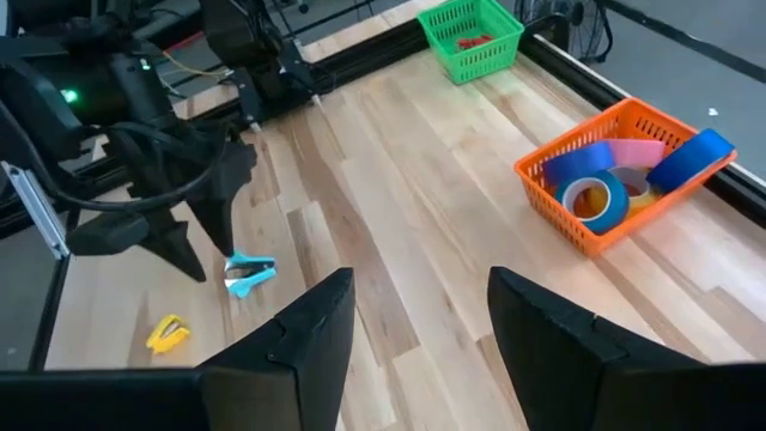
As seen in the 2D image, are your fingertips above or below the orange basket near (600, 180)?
In the 2D image, the fingertips are below the orange basket near (600, 180).

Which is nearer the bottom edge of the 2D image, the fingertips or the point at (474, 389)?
The point at (474, 389) is nearer the bottom of the 2D image than the fingertips.

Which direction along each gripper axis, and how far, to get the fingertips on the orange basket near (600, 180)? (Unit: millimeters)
Shift 177 mm right, 36 mm down and 240 mm forward.

